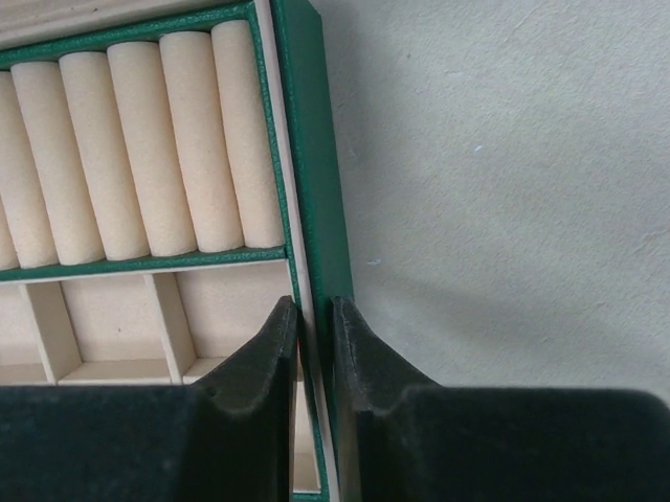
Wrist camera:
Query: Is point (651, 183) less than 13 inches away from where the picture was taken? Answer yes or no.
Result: Yes.
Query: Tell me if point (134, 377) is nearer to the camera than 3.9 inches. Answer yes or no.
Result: No.
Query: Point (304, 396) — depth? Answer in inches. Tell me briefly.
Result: The camera is separated from point (304, 396) by 6.0 inches.
